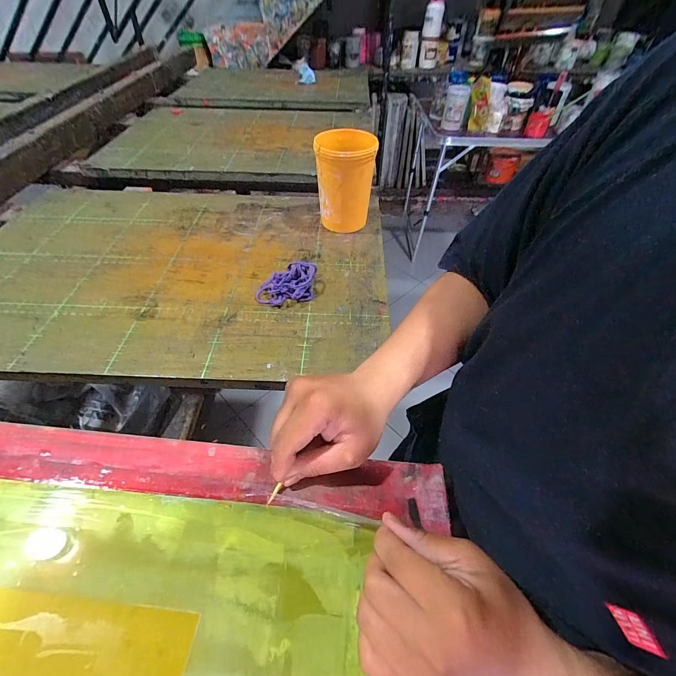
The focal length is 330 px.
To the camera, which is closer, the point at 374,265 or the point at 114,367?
the point at 114,367

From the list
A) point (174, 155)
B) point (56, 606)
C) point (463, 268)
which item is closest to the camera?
point (56, 606)

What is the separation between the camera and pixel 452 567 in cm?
19.6

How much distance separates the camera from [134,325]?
1.311 ft

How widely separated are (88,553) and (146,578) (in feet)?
0.139

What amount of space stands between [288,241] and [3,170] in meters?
0.595

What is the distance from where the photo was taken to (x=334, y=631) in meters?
0.199

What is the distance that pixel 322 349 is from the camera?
0.379m

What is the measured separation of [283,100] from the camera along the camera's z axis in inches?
41.03

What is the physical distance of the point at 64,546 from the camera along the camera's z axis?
8.47 inches

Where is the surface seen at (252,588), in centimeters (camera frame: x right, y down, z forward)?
(-5.3, 15.6, 20.8)

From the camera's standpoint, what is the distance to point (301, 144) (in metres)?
0.810

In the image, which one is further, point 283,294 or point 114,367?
point 283,294

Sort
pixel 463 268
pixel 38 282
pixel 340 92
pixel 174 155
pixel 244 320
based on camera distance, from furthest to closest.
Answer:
pixel 340 92 > pixel 174 155 > pixel 38 282 > pixel 244 320 > pixel 463 268

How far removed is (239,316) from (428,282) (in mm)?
1874

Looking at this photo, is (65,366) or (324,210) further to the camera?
(324,210)

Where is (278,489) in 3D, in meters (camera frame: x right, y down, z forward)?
(-0.044, 0.110, 0.244)

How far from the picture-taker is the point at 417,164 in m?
2.427

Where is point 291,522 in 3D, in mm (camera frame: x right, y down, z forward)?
(-32, 129, 235)

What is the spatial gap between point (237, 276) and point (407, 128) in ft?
7.754

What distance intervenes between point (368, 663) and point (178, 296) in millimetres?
410

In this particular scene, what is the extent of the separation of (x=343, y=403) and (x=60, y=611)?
0.204 meters

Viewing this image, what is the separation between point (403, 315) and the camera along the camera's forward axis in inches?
75.83
